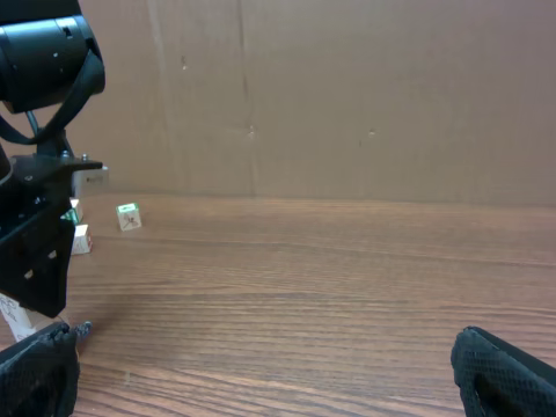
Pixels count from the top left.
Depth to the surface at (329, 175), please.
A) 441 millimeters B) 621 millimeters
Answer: B
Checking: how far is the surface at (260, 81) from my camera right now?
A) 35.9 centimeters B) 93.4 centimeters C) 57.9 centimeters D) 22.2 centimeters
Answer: C
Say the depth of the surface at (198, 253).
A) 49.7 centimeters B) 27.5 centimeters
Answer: A
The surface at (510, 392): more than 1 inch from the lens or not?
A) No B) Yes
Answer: B
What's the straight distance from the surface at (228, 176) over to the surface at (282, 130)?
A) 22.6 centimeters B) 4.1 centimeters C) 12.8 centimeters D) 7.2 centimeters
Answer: C
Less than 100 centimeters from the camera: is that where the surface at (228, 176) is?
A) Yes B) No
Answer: A
